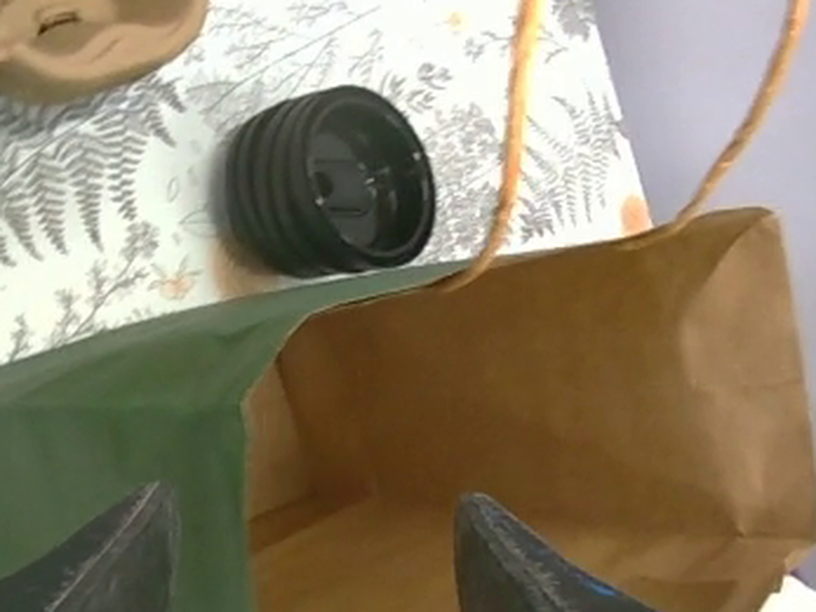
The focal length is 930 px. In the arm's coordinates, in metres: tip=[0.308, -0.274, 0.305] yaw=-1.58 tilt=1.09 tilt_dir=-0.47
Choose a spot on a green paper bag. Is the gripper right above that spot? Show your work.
Green paper bag: pixel (607, 387)
Where the gripper would land: (217, 498)
Error right in the image ≈ 0.199 m
Error up in the image ≈ 0.029 m
Image right, in the arm's axes = (cos(yaw), sin(yaw)) = (cos(-1.58), sin(-1.58)) = (-0.009, -1.000)
Image up, in the arm's axes = (-sin(yaw), cos(yaw)) = (1.000, -0.009)
Move = error right · image right + error up · image up = 0.199 · (-0.009, -1.000) + 0.029 · (1.000, -0.009) = (0.027, -0.199) m
Goal = tip + move = (0.308, -0.274) + (0.027, -0.199) = (0.335, -0.473) m
Length of the move = √(0.027² + (-0.199)²) = 0.201 m
Lined up (within 0.02 m)? 0.201 ≥ 0.02, so no
